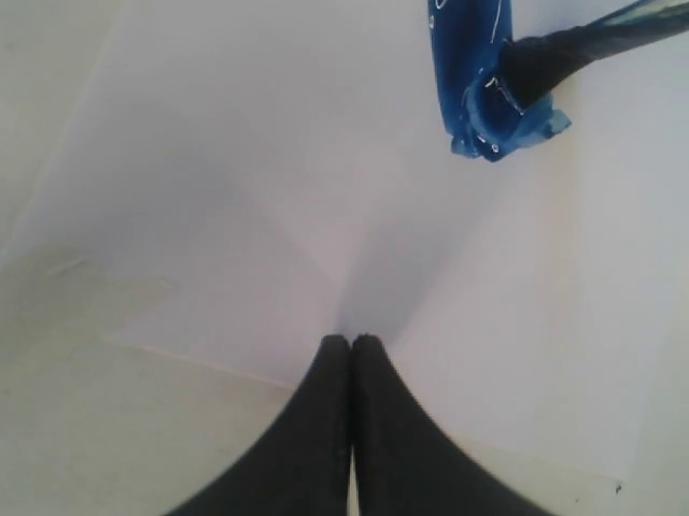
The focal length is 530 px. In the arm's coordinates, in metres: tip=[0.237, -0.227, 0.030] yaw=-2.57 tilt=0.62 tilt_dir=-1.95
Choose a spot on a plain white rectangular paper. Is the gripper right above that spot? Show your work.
Plain white rectangular paper: at (269, 161)
Where the gripper would land: (328, 364)
Error right in the picture ≈ -0.015 m
Error up in the picture ≈ 0.048 m
Picture right, in the arm's axes = (cos(yaw), sin(yaw)) = (cos(-2.57), sin(-2.57)) = (-0.841, -0.541)
Picture up, in the arm's axes = (-sin(yaw), cos(yaw)) = (0.541, -0.841)
Move = error right × picture right + error up × picture up = -0.015 × (-0.841, -0.541) + 0.048 × (0.541, -0.841) = (0.039, -0.032) m
Goal = tip + move = (0.237, -0.227) + (0.039, -0.032) = (0.276, -0.259) m
Distance to move = √(0.039² + (-0.032)²) = 0.050 m
Lined up (within 0.02 m)? 0.050 ≥ 0.02, so no
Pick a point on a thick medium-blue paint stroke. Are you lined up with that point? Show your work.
Thick medium-blue paint stroke: at (468, 48)
Where the gripper would land: (328, 364)
Error right in the picture ≈ 0.043 m
Error up in the picture ≈ 0.083 m
Picture right, in the arm's axes = (cos(yaw), sin(yaw)) = (cos(-2.57), sin(-2.57)) = (-0.841, -0.541)
Picture up, in the arm's axes = (-sin(yaw), cos(yaw)) = (0.541, -0.841)
Move = error right × picture right + error up × picture up = 0.043 × (-0.841, -0.541) + 0.083 × (0.541, -0.841) = (0.009, -0.093) m
Goal = tip + move = (0.237, -0.227) + (0.009, -0.093) = (0.246, -0.320) m
Distance to move = √(0.009² + (-0.093)²) = 0.093 m
Lined up (within 0.02 m)? 0.093 ≥ 0.02, so no
